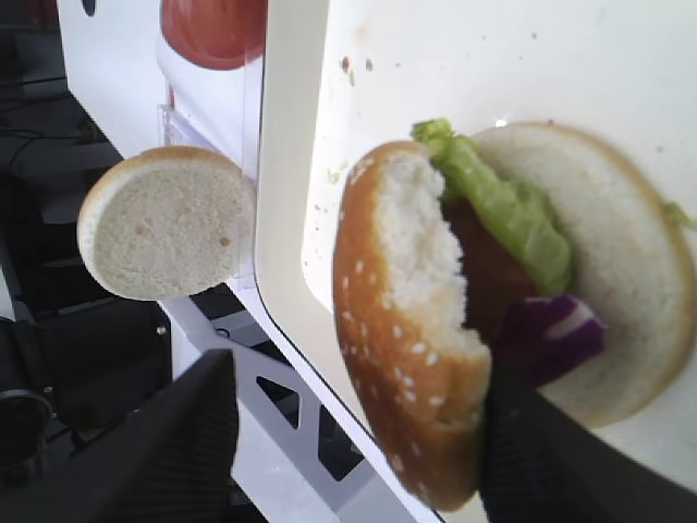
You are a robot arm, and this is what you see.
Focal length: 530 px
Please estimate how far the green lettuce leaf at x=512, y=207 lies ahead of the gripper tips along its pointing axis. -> Approx. 2.5 centimetres.
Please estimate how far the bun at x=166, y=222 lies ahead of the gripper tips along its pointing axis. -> Approx. 16.5 centimetres.
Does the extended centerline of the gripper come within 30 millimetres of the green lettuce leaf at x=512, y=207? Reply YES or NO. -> NO
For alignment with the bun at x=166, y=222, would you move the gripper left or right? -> Left, I think.
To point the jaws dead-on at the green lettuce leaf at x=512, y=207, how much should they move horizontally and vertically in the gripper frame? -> Move the gripper 4.0 centimetres right and 3.5 centimetres up.
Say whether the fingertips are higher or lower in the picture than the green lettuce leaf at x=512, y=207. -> The fingertips are lower in the picture.
